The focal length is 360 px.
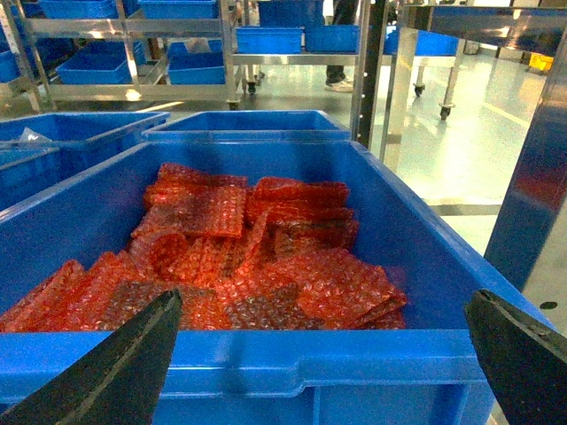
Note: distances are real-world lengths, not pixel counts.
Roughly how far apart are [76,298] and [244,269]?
14.4 cm

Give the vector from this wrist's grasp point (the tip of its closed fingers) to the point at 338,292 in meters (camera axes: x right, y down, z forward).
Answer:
(0.033, 0.039, 0.199)

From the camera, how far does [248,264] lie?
0.360 m

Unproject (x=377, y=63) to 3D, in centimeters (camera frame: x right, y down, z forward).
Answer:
(19.7, -35.0, 79.2)

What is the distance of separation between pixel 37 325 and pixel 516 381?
0.293 meters

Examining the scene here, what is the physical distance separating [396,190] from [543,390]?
0.947 ft

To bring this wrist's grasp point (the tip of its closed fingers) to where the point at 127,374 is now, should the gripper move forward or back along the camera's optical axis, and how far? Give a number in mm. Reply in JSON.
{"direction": "back", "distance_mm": 28}

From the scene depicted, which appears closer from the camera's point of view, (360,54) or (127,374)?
(127,374)

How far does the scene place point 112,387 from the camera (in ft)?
0.223

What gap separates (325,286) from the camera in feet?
1.007

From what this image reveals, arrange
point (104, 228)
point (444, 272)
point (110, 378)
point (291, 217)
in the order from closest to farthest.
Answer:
point (110, 378) < point (444, 272) < point (104, 228) < point (291, 217)

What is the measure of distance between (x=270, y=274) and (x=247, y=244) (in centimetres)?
9.5

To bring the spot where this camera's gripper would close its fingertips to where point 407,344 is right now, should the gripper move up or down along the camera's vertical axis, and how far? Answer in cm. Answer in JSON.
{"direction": "down", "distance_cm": 3.0}

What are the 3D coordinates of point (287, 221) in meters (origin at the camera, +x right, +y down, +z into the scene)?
(-0.003, 0.003, 0.493)

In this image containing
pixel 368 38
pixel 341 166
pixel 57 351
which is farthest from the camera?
pixel 368 38

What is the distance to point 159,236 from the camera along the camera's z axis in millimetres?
386

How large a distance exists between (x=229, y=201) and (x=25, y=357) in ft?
1.172

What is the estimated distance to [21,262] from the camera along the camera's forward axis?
28.9cm

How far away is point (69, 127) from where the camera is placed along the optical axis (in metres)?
1.001

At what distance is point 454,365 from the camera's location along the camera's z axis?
5.71 inches

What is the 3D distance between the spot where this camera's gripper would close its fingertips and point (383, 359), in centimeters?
6.2

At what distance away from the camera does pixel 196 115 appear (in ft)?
3.008

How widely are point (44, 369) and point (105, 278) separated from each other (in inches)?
6.74

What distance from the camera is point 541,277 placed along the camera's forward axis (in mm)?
248

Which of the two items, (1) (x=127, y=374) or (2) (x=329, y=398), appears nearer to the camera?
(1) (x=127, y=374)

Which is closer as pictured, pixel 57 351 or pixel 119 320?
pixel 57 351

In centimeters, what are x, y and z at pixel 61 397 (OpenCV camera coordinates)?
(-4.0, 3.1, 6.3)
